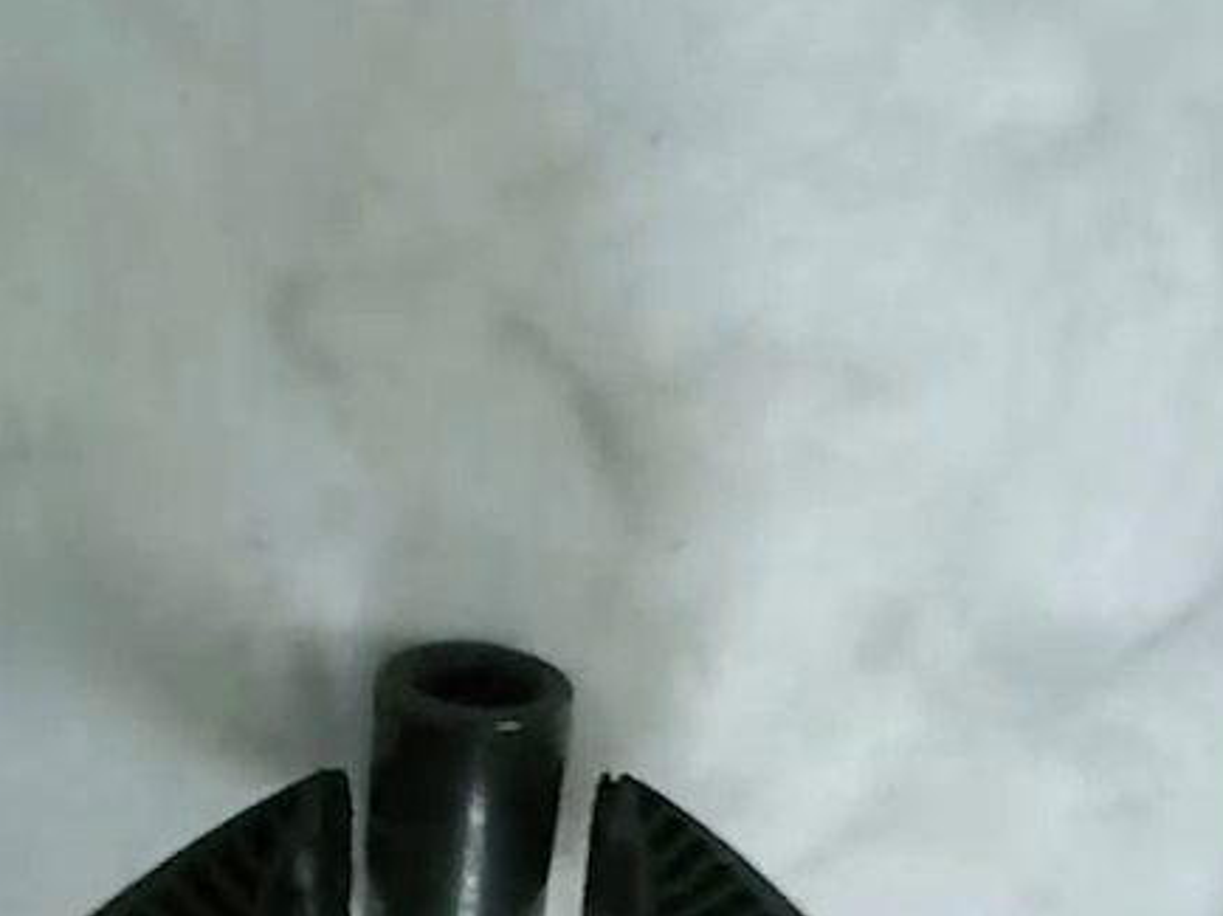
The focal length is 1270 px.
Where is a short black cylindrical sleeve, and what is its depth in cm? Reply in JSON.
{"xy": [466, 768], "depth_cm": 12.5}
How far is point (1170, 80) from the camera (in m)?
0.104
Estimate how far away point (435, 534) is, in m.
0.127
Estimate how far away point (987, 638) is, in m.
0.127
